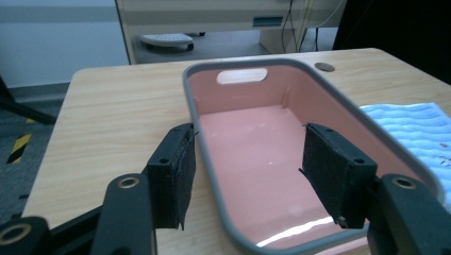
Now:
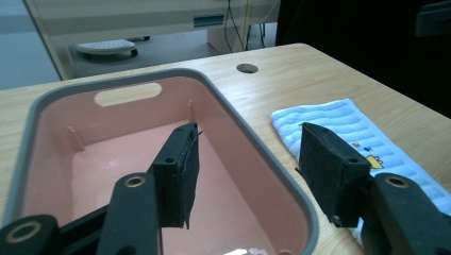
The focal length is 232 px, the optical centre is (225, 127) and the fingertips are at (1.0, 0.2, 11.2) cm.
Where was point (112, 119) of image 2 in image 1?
[224, 95]
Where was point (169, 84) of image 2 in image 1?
[274, 71]
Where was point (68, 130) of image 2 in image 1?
[195, 99]
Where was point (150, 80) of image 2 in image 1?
[261, 65]
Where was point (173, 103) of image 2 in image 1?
[273, 88]
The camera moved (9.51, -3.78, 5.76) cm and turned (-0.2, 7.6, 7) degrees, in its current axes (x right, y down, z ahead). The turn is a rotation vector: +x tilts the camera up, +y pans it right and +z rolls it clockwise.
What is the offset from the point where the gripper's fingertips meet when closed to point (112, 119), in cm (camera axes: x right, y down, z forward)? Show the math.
In image 1: (224, 95)
Lens distortion: small
With the camera's turn undone = (224, 95) rotated by (0.2, -7.6, -7) degrees = (189, 96)
Disparity in x = 189 - 112 = 77 px
Pixels from centre = 189 - 225 = -36 px
Depth = (focal length * move right - pixels from centre * move ahead) / disparity = (232 * 9.51 - (-36) * 5.76) / 77 = (2206.32 - (-207.36)) / 77 = 2413.68 / 77 = 31.3 cm
Right of the camera ~ -15.5 cm
Down from the camera ~ -1.1 cm
Offset = (right, down, depth) - fingertips = (-15.5, -1.1, 31.3) - (1.0, 0.2, 11.2) = (-16.5, -1.3, 20.1) cm
Between the fingers? no
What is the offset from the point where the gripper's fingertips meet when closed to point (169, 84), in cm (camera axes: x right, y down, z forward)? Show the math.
In image 1: (274, 71)
Lens distortion: small
With the camera's turn undone = (274, 71) rotated by (0.2, -7.6, -7) degrees = (236, 67)
Disparity in x = 236 - 169 = 67 px
Pixels from centre = 236 - 225 = 11 px
Depth = (focal length * move right - pixels from centre * move ahead) / disparity = (232 * 9.51 - 11 * 5.76) / 67 = (2206.32 - 63.36) / 67 = 2142.96 / 67 = 32.0 cm
Right of the camera = (x - centre x) * depth / focal length = (169 - 225) * 32.0 / 232 = -7.7 cm
Down from the camera = (y - centre y) * depth / focal length = (84 - 127) * 32.0 / 232 = -5.9 cm
Offset = (right, down, depth) - fingertips = (-7.7, -5.9, 32.0) - (1.0, 0.2, 11.2) = (-8.7, -6.1, 20.8) cm
Between the fingers? no
